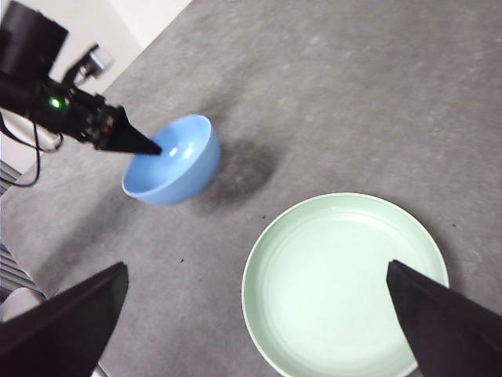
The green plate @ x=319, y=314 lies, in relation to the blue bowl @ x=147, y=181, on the right side of it in the image.
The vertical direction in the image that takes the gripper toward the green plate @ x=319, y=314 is down.
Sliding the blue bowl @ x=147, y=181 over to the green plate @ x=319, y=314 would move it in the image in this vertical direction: down.
